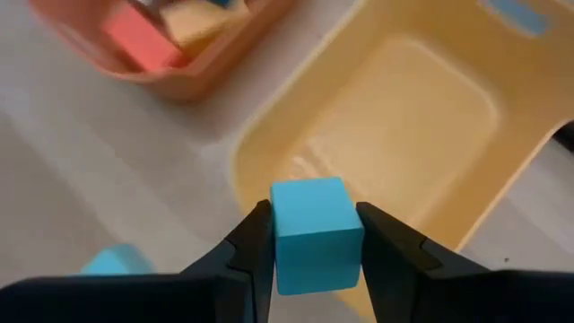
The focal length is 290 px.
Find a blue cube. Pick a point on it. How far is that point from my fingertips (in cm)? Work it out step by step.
Where the fingertips would meet: pixel (316, 212), depth ~ 10.9 cm
Blue cube: pixel (314, 235), depth ~ 8.7 cm
Ahead = object depth - fingertip depth = 8.7 - 10.9 = -2.2 cm
Right of the fingertips ~ -0.3 cm
Down from the fingertips ~ 0.3 cm
Total distance = sqrt(ahead**2 + right**2 + down**2) = sqrt((-2.2)**2 + (-0.3)**2 + 0.3**2) = 2.2 cm
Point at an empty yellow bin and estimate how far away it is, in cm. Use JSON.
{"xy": [430, 135], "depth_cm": 22.7}
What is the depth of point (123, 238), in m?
0.23
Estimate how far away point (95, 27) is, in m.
0.22
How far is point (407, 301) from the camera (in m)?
0.07
